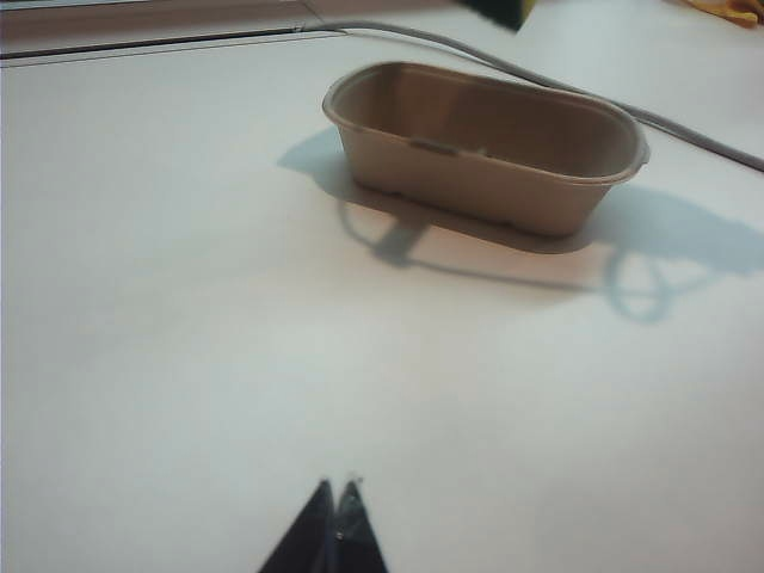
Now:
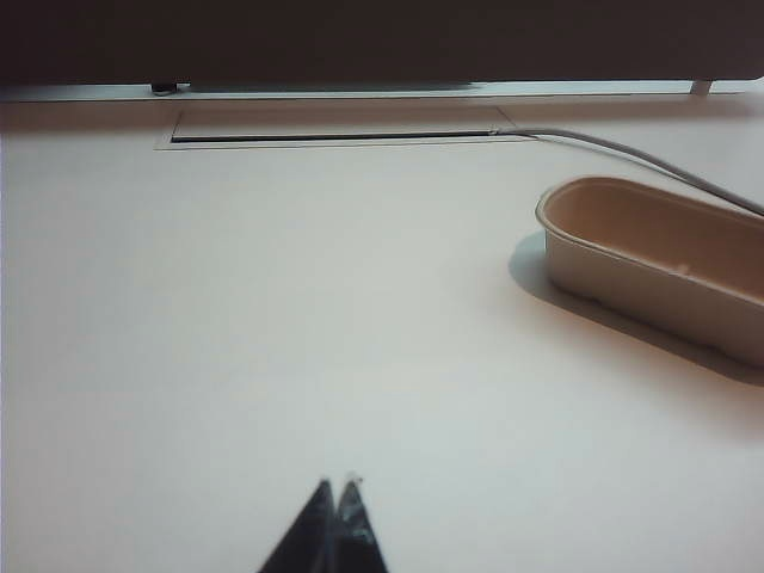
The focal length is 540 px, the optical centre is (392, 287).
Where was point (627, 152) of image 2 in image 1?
[436, 40]
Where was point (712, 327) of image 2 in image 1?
[502, 203]
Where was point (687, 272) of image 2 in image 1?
[487, 154]
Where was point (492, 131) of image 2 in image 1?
[297, 28]
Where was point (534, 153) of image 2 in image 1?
[341, 48]
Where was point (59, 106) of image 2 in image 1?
out of view
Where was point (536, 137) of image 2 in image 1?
[344, 32]
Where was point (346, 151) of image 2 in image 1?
[125, 62]
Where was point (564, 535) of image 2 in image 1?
[360, 431]
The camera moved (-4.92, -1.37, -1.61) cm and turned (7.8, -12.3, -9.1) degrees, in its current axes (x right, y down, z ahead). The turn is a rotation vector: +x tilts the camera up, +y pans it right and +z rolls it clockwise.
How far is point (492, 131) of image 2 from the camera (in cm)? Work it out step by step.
In image 1: (297, 28)
Lens distortion: small
With the camera's turn undone = (297, 28) rotated by (-7.8, 12.3, 9.1) degrees = (449, 113)
Parallax in x = 449 − 492 = -43 px
Pixels from centre = 449 − 392 = 57 px
Depth = (focal length × move right − pixels from centre × move ahead) / parallax = (540 × (-4.92) − 57 × (-1.61)) / (-43) = (-2656.8 − (-91.77)) / (-43) = -2565.03 / (-43) = 59.7 cm
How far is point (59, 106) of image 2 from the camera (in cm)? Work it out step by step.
In image 1: out of view, so can't triangulate
Depth ≈ 61.9 cm
